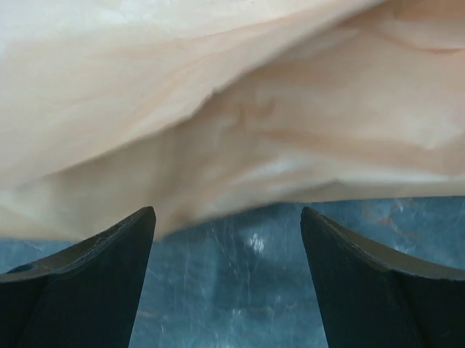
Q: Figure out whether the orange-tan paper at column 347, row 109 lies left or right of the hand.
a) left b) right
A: b
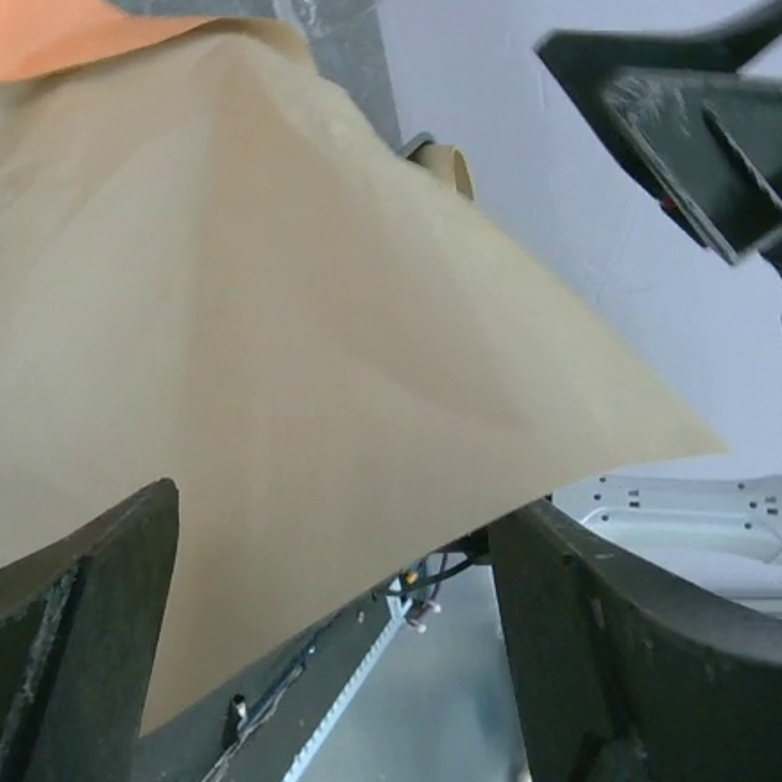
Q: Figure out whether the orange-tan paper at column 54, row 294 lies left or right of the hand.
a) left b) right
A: a
